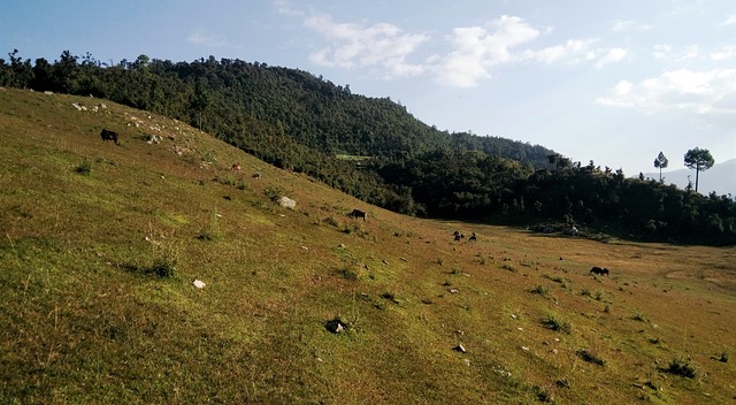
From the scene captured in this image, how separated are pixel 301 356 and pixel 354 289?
22.7ft

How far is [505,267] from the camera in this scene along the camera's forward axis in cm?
3862

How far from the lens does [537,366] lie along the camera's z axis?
51.0 feet

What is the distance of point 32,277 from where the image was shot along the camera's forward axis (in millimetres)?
10680

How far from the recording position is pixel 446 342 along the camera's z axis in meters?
15.6

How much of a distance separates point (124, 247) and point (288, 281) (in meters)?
5.87

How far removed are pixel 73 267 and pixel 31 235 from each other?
239cm

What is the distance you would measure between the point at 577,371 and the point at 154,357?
14790mm

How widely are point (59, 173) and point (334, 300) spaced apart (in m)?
15.3

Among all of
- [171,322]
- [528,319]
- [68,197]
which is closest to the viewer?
[171,322]

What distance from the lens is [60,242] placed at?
516 inches

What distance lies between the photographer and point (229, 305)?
13070 mm

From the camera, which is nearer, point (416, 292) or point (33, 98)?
point (416, 292)

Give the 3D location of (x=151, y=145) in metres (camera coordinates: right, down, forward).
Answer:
(-29.80, -7.83, 58.44)

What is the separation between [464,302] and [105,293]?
15904 mm

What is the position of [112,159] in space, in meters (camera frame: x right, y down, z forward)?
(-19.10, -3.22, 31.73)

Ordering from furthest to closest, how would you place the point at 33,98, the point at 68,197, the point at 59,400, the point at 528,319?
the point at 33,98
the point at 528,319
the point at 68,197
the point at 59,400

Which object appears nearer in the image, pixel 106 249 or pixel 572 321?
pixel 106 249

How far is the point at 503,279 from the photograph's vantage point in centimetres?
3206

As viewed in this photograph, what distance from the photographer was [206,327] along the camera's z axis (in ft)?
37.4

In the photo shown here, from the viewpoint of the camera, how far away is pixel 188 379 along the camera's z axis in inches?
365

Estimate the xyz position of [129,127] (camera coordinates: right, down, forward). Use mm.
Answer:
(-37925, -11971, 67562)
